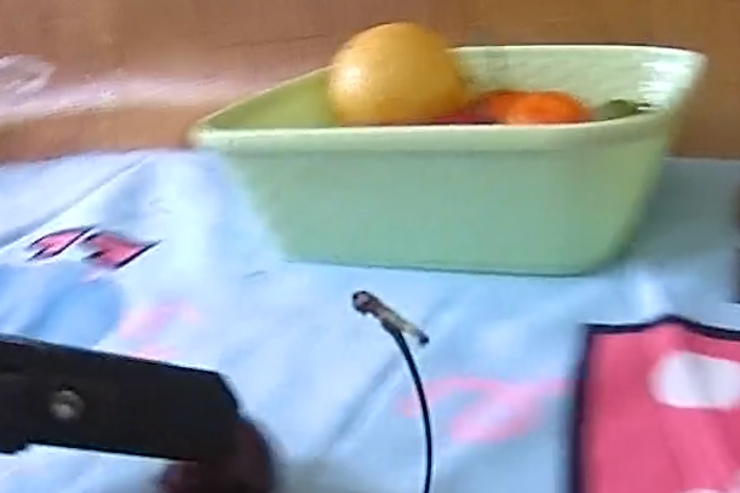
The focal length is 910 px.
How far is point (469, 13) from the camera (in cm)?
45.0
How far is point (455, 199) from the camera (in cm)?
28.1
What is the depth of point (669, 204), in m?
0.333
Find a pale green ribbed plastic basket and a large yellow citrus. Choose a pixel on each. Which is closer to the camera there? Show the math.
Pale green ribbed plastic basket: at (474, 199), depth ≈ 27.9 cm
Large yellow citrus: at (394, 73), depth ≈ 37.7 cm
Comparison: 27.9 < 37.7
Answer: pale green ribbed plastic basket
